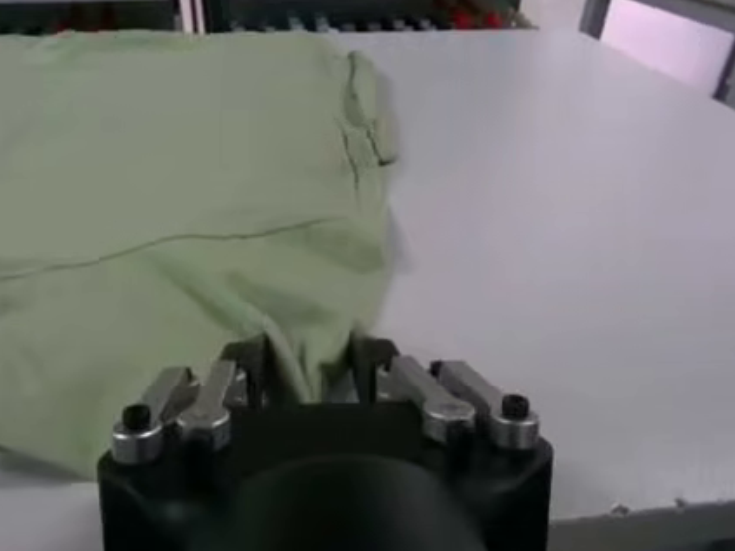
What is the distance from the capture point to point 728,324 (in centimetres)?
31.4

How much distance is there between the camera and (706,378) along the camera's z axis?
28.2cm

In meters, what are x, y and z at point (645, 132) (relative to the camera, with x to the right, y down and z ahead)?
(0.234, -0.121, 0.502)

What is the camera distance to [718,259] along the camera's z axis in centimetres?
35.9

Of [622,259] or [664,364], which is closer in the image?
[664,364]

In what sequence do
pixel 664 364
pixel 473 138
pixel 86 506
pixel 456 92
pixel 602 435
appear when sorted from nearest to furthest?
1. pixel 86 506
2. pixel 602 435
3. pixel 664 364
4. pixel 473 138
5. pixel 456 92

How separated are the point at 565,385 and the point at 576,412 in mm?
16

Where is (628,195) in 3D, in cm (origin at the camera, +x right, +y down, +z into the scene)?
(18.1, -5.6, 41.4)

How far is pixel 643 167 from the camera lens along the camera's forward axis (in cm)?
44.9

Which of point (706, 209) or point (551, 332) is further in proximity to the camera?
point (706, 209)

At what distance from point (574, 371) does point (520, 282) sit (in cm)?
6.6

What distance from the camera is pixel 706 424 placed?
0.26 m

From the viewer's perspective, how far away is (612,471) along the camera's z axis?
0.785 ft

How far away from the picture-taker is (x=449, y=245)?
0.35 m

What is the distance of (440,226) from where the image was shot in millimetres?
369

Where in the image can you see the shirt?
(115, 167)

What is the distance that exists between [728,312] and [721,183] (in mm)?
160
